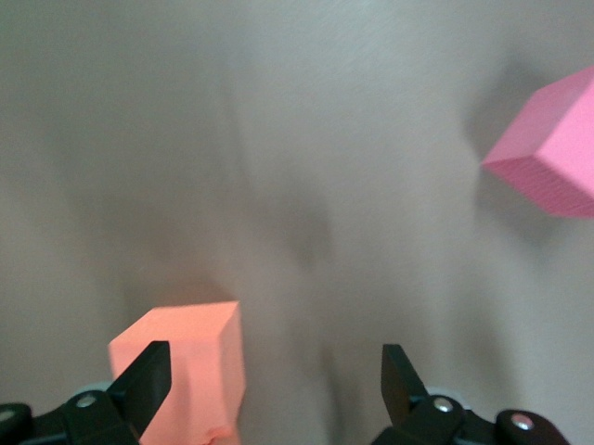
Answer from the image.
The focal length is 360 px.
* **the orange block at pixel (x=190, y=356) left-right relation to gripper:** Left.
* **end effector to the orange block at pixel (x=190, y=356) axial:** 0.018 m.
